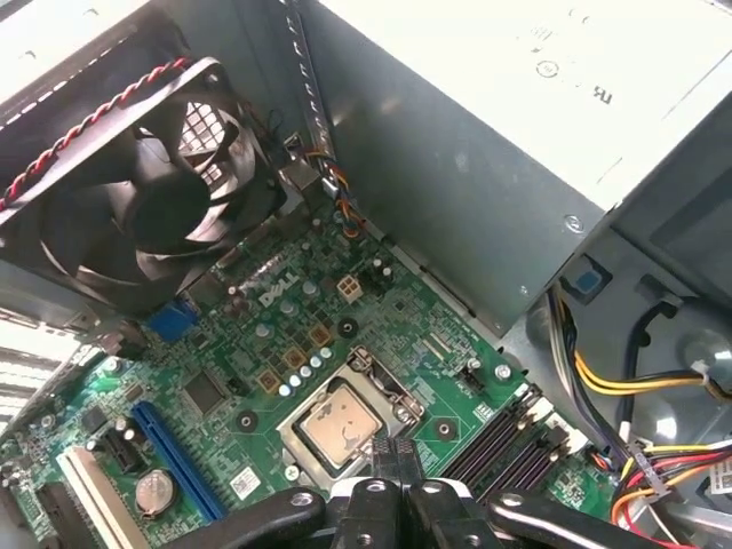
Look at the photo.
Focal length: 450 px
[INFO] the surface at 52,73 z distance from camera: 13.6cm
[INFO] the surface at 93,468 z distance from camera: 23.9cm
[INFO] the black round-bladed fan @ 150,195 z distance from camera: 16.9cm
[INFO] the cpu @ 339,426 z distance from camera: 23.6cm
[INFO] the surface at 515,357 z distance from camera: 25.4cm
[INFO] the surface at 366,236 z distance from camera: 27.9cm
